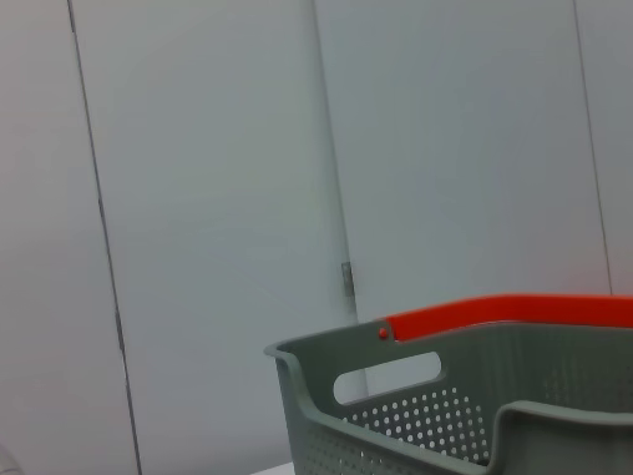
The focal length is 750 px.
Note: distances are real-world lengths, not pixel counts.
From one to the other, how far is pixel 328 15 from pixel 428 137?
9.07 inches

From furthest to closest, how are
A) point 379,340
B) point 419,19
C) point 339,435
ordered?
point 419,19 > point 379,340 > point 339,435

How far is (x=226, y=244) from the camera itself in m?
0.923

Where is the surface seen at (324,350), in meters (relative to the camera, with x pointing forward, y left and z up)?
(0.620, -0.007, -0.093)

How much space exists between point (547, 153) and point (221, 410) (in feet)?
1.636

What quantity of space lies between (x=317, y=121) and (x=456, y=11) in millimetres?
262

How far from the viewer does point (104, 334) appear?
87.3cm

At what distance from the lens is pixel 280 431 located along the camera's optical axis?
3.139 ft

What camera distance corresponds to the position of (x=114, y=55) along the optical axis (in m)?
0.865

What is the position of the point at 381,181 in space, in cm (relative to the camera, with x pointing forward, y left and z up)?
(89.1, -7.7, 6.6)

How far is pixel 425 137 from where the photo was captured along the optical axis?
0.816 metres

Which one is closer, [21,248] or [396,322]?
[396,322]

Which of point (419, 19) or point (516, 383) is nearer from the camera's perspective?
point (516, 383)

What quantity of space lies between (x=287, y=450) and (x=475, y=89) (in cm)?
50.7

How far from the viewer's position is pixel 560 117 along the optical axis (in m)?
0.662

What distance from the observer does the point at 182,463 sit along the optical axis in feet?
2.991

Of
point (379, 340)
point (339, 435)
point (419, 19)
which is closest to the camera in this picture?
point (339, 435)

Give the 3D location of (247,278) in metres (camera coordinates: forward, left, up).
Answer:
(0.934, 0.086, -0.051)

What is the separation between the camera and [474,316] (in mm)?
685

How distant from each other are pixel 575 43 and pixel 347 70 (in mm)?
333

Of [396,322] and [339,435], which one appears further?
[396,322]

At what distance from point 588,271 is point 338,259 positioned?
38.1 centimetres

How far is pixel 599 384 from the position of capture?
0.608 m
